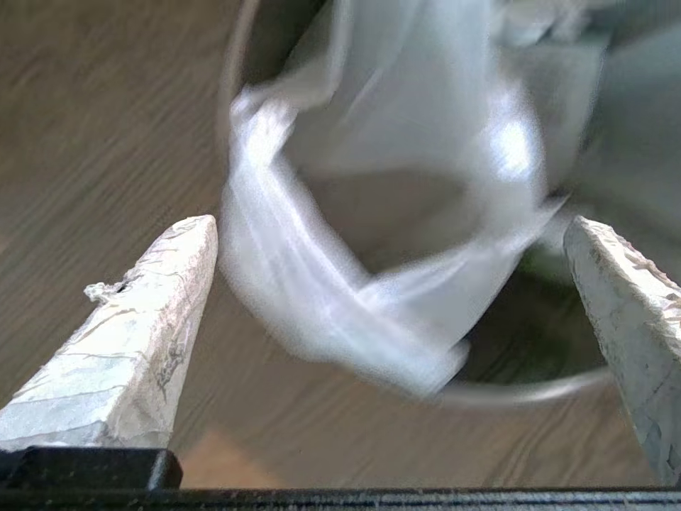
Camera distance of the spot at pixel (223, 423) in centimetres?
approximately 50.6 centimetres
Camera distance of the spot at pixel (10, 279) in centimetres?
approximately 45.0 centimetres
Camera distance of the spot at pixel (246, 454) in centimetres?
approximately 51.7 centimetres
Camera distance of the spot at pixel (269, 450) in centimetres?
approximately 52.1 centimetres
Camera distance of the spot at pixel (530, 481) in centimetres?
approximately 56.7 centimetres
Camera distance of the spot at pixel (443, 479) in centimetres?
approximately 56.0 centimetres
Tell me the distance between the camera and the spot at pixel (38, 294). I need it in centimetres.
approximately 45.5 centimetres
